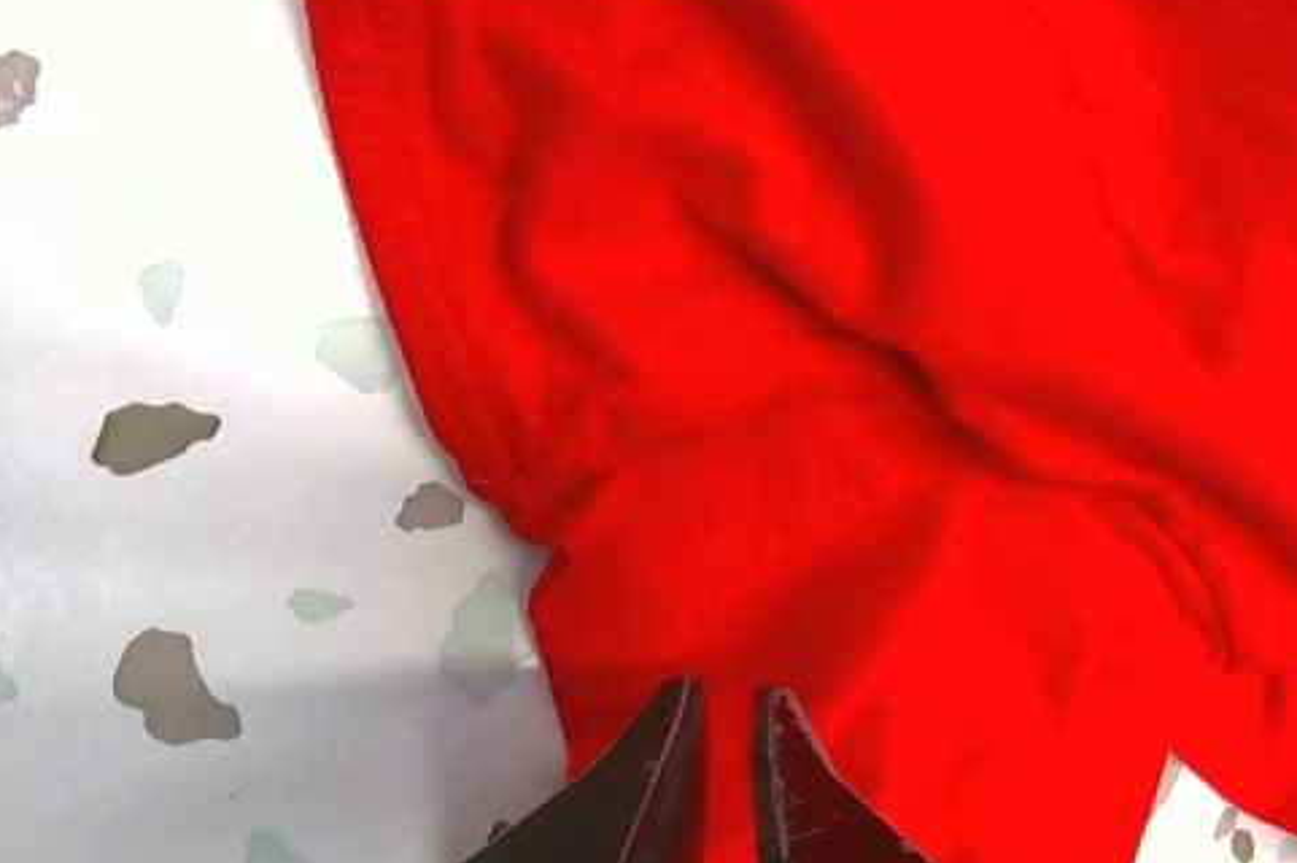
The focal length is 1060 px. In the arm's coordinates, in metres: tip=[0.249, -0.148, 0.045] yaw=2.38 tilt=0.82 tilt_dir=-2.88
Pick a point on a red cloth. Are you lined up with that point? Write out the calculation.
Red cloth: at (1042, 322)
Where the gripper would land if lowered straight down: (649, 656)
Offset right in the picture ≈ 0.062 m
Offset up in the picture ≈ 0.054 m
Picture right, in the arm's axes = (cos(yaw), sin(yaw)) = (cos(2.38), sin(2.38)) = (-0.724, 0.690)
Picture up, in the arm's axes = (-sin(yaw), cos(yaw)) = (-0.690, -0.724)
Move = offset right × picture right + offset up × picture up = 0.062 × (-0.724, 0.690) + 0.054 × (-0.690, -0.724) = (-0.082, 0.004) m
New position = tip + move = (0.249, -0.148) + (-0.082, 0.004) = (0.167, -0.144) m
Length of the move = √((-0.082)² + 0.004²) = 0.082 m
Lined up (within 0.02 m)? 0.082 ≥ 0.02, so no
